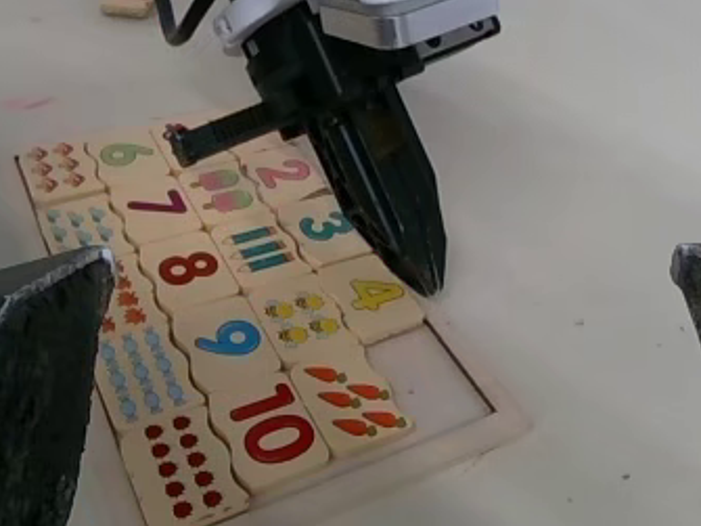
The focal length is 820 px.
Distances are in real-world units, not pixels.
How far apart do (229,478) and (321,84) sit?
0.124 meters

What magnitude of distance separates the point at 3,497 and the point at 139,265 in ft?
0.742

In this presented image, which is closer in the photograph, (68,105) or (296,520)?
(296,520)

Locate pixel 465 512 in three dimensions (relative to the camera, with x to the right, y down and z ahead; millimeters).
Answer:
(32, 71, 237)

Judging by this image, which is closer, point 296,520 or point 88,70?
point 296,520

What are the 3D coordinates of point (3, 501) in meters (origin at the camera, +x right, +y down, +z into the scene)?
(-0.030, 0.020, 0.070)

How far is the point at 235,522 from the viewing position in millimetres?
226

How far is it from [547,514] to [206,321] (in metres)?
0.122

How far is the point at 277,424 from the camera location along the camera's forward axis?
0.813 feet

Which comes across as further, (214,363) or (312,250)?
(312,250)

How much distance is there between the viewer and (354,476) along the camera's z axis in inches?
9.45

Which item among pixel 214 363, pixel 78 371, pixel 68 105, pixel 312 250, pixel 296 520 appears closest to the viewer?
pixel 78 371

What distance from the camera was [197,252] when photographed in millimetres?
297

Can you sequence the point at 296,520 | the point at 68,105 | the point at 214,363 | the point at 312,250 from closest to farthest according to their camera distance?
the point at 296,520
the point at 214,363
the point at 312,250
the point at 68,105

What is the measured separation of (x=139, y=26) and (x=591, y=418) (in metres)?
0.301

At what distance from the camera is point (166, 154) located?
1.115 feet

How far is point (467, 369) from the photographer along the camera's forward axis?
10.82 inches

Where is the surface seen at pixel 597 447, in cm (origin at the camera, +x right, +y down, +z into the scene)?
(7.6, 5.7, 25.9)

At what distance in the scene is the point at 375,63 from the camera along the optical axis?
0.263m

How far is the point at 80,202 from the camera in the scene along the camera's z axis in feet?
1.020

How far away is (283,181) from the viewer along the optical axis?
1.092ft

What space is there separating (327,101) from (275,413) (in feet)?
0.329

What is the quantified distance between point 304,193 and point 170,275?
0.069 m
